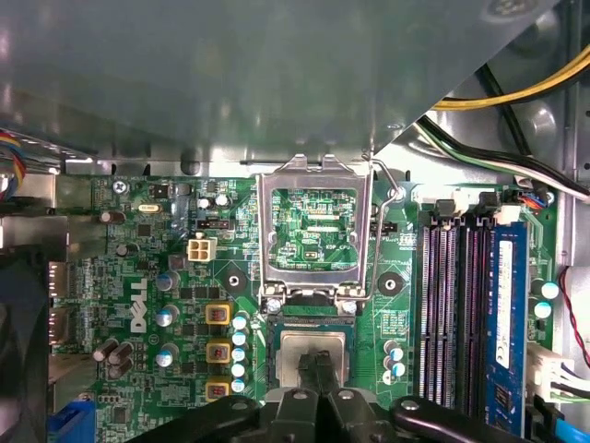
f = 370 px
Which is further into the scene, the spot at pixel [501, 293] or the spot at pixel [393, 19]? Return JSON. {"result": "spot at pixel [501, 293]"}
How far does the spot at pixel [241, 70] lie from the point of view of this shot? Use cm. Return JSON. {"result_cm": 7}
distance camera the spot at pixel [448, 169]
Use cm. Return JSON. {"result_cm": 18}
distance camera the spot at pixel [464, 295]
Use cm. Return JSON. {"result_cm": 17}
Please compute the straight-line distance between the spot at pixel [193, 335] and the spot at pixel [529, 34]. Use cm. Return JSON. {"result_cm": 23}
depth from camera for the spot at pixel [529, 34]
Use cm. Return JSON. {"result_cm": 19}
